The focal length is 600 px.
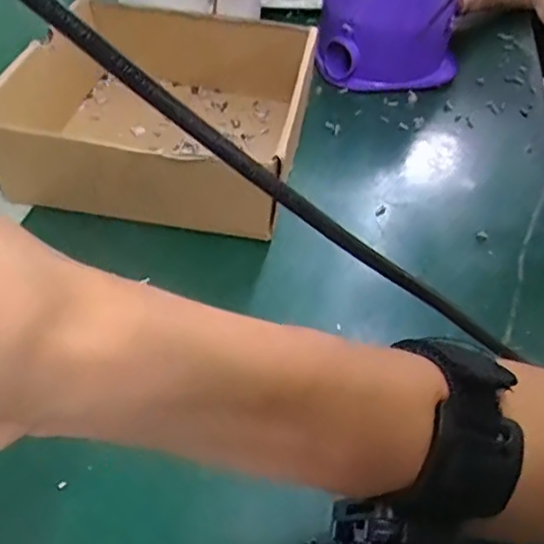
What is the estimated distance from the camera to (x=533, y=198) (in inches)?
18.30

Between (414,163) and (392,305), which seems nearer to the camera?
(392,305)

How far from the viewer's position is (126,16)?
21.25 inches

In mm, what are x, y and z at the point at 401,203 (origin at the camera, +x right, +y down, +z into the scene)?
(99, -52, 462)

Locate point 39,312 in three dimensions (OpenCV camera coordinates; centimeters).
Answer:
(-4.6, 0.8, 12.0)

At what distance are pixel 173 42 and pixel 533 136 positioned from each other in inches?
12.86

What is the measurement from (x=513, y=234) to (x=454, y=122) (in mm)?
155

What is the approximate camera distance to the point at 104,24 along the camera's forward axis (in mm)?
539

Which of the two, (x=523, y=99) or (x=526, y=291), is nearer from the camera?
(x=526, y=291)

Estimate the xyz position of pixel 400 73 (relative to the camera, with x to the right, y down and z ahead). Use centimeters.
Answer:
(12.1, -18.6, 57.4)

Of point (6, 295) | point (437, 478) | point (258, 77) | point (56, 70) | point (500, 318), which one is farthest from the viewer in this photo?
point (258, 77)

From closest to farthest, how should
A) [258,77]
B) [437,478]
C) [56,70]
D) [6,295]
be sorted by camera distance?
[6,295] → [437,478] → [56,70] → [258,77]

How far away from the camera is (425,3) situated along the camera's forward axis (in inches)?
20.74

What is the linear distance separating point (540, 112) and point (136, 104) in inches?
14.50

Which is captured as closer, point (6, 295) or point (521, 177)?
point (6, 295)

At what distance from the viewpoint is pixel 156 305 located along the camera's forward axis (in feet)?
0.475

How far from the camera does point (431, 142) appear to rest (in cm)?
52.7

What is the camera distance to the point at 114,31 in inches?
21.45

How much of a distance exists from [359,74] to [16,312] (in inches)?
20.44

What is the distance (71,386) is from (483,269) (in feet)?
1.140

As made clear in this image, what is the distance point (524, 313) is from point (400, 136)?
204 millimetres

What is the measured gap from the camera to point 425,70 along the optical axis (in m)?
0.572

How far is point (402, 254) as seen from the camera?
0.434 meters
